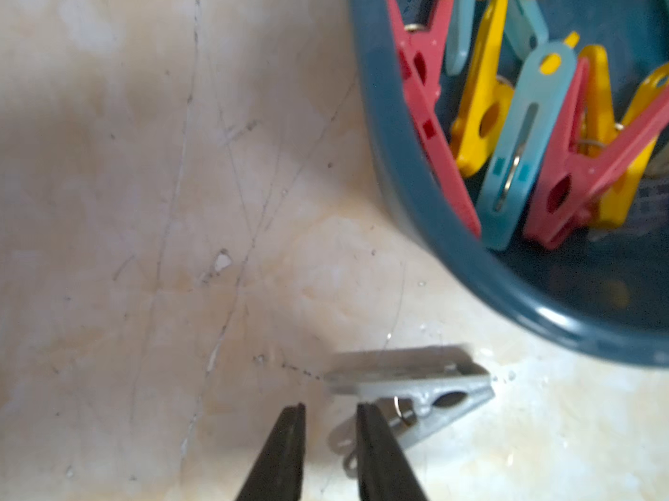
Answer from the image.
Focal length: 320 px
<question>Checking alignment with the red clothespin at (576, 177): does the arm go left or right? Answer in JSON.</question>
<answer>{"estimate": "right"}</answer>
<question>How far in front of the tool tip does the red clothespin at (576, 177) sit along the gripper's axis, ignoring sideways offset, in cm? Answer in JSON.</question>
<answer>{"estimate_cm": 3.3}</answer>
